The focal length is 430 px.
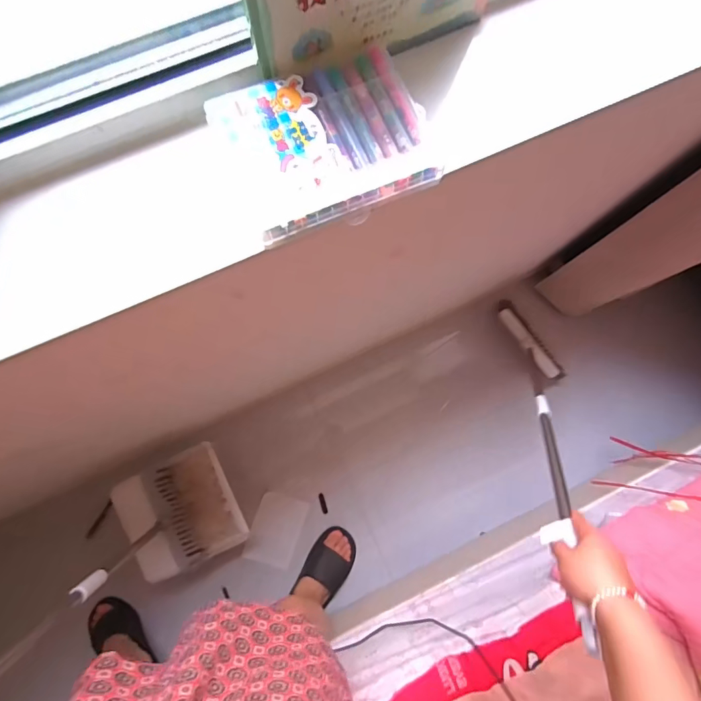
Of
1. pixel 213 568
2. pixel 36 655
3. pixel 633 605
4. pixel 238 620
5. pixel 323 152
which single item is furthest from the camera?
pixel 36 655

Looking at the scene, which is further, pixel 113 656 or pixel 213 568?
pixel 213 568

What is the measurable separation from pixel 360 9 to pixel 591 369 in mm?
1435

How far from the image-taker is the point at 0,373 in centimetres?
93.6

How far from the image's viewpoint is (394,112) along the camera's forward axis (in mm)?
362

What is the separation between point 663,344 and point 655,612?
3.108 ft

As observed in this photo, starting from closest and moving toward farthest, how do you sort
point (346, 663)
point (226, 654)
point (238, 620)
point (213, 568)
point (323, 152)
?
1. point (323, 152)
2. point (226, 654)
3. point (238, 620)
4. point (346, 663)
5. point (213, 568)

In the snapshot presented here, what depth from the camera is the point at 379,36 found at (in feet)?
1.226

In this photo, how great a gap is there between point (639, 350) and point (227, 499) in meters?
1.359

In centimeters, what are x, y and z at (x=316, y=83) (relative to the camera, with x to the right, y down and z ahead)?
(-2.9, -23.0, 37.1)

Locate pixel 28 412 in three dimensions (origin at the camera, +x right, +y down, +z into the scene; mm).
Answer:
(-775, 149, 1038)

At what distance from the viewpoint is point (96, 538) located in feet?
4.082

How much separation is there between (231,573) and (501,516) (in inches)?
32.54

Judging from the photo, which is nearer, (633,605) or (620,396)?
(633,605)

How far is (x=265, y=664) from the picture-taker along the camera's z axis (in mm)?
576

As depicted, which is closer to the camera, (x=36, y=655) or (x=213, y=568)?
(x=213, y=568)

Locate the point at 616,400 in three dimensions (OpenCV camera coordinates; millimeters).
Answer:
(903, 170, 1467)

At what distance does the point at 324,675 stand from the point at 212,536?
61.6 cm

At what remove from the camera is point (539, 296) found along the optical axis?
1416mm

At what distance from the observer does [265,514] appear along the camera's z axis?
1248mm

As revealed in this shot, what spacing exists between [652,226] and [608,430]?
0.824 m

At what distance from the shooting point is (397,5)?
0.356 metres

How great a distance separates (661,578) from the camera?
2.375 feet
